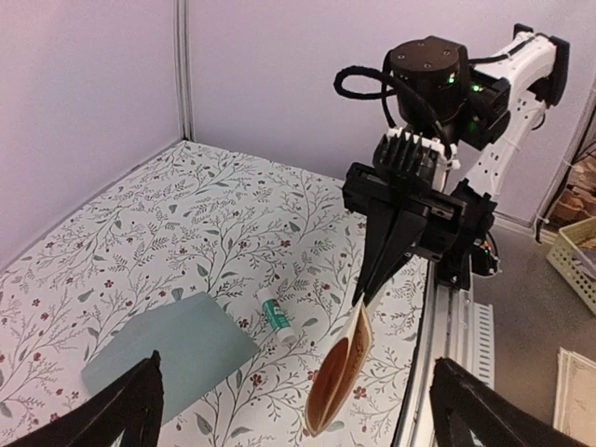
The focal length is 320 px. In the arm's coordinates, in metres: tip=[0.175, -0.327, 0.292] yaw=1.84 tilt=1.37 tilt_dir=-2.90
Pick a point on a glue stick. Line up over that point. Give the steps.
Glue stick: at (272, 309)
Where the gripper would land: below the picture
Error right in the picture ≈ -0.006 m
Error up in the picture ≈ 0.223 m
Picture right, in the arm's axes = (cos(yaw), sin(yaw)) = (cos(1.84), sin(1.84)) = (-0.266, 0.964)
Picture up, in the arm's axes = (-sin(yaw), cos(yaw)) = (-0.964, -0.266)
Move = error right × picture right + error up × picture up = -0.006 × (-0.266, 0.964) + 0.223 × (-0.964, -0.266) = (-0.213, -0.065) m
New position = tip + move = (0.175, -0.327) + (-0.213, -0.065) = (-0.038, -0.392) m
Distance to move = √((-0.213)² + (-0.065)²) = 0.223 m
Lined up to begin with (within 0.02 m)? 0.223 ≥ 0.02, so no
